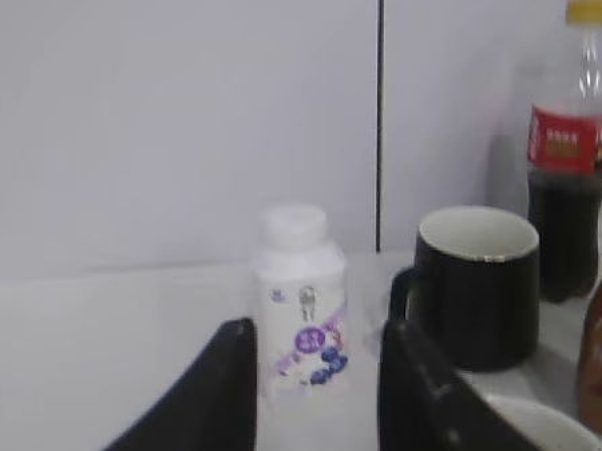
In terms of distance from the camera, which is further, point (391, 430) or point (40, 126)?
point (40, 126)

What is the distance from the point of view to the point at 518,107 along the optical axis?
0.57 m

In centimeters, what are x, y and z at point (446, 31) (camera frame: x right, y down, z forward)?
(12.0, -16.1, 54.0)

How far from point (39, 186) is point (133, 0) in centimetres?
17.8

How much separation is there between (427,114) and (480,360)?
0.731 ft

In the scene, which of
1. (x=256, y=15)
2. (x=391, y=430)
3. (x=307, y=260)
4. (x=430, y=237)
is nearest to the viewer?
(x=391, y=430)

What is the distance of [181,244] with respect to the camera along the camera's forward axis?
0.59 m

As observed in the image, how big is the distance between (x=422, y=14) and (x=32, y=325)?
398 mm

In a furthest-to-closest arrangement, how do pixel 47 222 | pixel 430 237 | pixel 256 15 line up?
1. pixel 47 222
2. pixel 256 15
3. pixel 430 237

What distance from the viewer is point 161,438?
8.1 centimetres

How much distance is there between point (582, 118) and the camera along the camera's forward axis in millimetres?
465

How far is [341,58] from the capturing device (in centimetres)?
54.1

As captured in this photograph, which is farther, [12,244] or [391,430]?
[12,244]

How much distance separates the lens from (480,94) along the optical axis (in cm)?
56.4

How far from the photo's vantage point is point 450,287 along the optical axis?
17.11 inches

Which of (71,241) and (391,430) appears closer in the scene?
(391,430)

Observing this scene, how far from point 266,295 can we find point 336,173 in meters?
0.21

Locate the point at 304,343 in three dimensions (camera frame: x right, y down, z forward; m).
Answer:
(0.002, 0.072, 0.408)

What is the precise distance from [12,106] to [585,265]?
0.47 m

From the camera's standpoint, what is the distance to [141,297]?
55.3cm

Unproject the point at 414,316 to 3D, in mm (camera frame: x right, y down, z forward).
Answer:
(79, 63, 465)

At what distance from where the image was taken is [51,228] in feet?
1.90

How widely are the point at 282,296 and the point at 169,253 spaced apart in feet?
0.76
